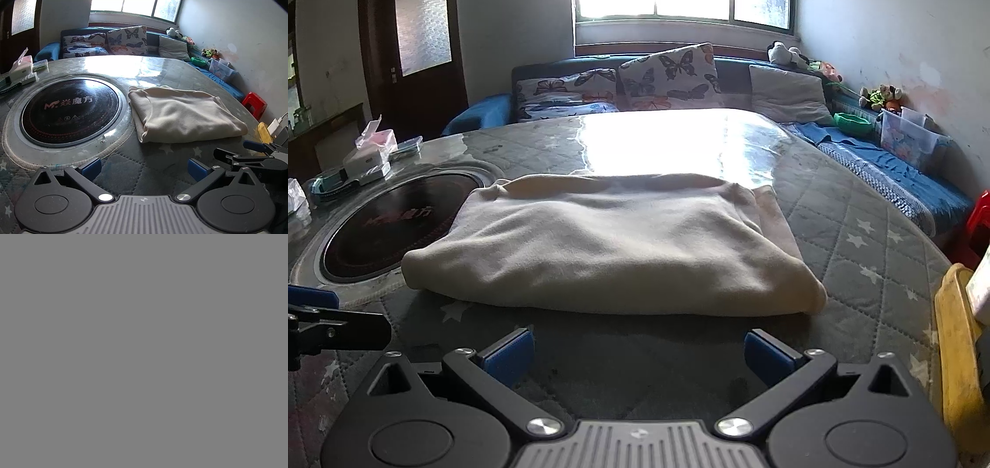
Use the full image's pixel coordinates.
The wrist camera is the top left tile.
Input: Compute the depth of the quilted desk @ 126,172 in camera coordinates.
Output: 167 millimeters
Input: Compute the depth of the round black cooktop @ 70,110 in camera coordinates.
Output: 237 millimeters
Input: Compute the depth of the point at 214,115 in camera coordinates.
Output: 266 millimeters
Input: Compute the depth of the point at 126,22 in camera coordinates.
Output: 2049 millimeters
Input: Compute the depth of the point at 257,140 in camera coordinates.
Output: 296 millimeters
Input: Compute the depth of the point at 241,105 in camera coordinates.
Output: 440 millimeters
